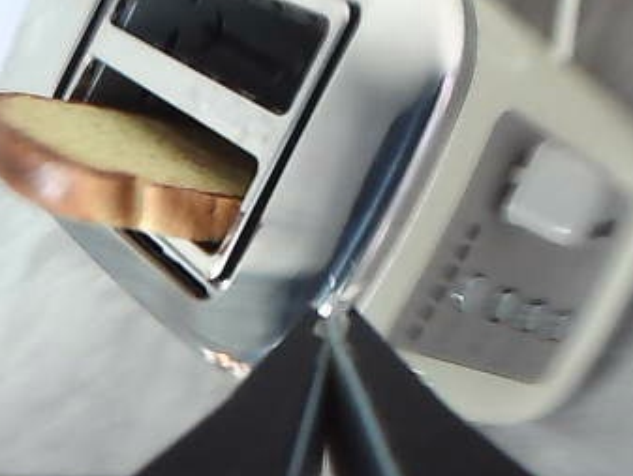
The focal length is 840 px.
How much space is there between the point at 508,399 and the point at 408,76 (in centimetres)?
15.2

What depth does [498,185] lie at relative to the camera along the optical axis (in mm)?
266

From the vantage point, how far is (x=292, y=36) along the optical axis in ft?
0.958

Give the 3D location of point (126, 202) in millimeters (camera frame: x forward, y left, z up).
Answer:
(273, 61, 12)

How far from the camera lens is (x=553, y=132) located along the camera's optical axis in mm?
272

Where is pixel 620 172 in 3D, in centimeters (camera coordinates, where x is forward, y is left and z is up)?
(31.6, -11.5, 2.5)

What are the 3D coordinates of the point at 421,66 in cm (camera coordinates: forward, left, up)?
(24.6, -3.1, 5.1)

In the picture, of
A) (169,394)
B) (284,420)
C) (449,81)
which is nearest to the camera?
(284,420)

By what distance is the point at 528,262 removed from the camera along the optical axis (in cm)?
29.4

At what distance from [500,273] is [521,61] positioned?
2.84 inches

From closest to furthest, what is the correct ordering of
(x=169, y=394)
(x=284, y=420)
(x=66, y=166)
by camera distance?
(x=284, y=420) < (x=66, y=166) < (x=169, y=394)

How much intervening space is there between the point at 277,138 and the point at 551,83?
9.2 centimetres

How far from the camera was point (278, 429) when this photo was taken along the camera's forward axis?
0.092 metres

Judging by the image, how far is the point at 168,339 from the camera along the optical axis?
1.879 feet

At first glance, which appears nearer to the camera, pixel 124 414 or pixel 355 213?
pixel 355 213

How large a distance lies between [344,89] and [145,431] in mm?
370

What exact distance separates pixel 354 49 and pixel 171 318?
0.357 feet

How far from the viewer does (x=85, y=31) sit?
37.8 centimetres

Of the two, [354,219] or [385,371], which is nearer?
[385,371]

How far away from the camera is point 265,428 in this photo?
0.304 feet

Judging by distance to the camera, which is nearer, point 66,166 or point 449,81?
point 449,81

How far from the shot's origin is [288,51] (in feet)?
0.964

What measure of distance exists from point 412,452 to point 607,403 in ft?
1.006
